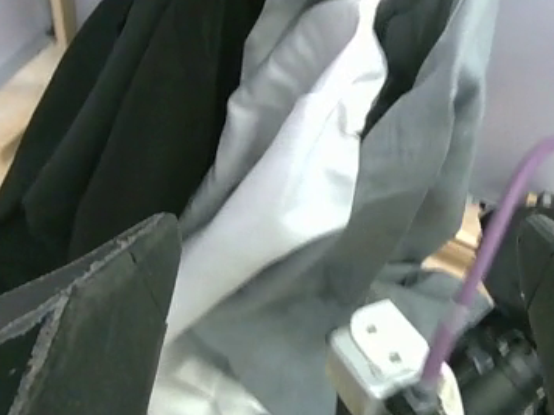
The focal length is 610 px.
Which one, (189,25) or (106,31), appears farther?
(106,31)

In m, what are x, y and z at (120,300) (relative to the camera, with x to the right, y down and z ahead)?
(-0.029, 0.017, 0.118)

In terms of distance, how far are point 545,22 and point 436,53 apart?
429mm

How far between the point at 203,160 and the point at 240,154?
1.14 inches

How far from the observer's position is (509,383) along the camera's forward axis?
1.100 ft

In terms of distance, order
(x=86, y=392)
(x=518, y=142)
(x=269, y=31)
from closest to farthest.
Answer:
(x=86, y=392), (x=269, y=31), (x=518, y=142)

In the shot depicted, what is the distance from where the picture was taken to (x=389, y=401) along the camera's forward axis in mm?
288

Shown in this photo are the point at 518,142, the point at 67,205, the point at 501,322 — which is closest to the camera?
the point at 501,322

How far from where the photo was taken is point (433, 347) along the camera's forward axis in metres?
0.288

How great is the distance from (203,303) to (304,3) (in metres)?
0.204

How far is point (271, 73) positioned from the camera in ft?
1.144

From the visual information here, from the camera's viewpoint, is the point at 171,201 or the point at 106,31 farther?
the point at 106,31

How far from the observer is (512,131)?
2.472ft

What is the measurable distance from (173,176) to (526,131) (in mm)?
541

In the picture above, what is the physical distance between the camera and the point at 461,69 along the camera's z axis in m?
0.290

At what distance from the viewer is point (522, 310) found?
291 mm

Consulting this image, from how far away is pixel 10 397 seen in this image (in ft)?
0.272

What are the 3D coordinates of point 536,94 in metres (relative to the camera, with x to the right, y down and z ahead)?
(0.315, -0.138, 0.702)

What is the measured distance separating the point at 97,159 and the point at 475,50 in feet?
0.770

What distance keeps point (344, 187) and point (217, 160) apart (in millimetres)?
83

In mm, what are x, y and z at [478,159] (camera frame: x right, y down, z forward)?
(279, -66, 816)

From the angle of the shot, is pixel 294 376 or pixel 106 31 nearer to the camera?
pixel 106 31

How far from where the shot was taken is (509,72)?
0.693m
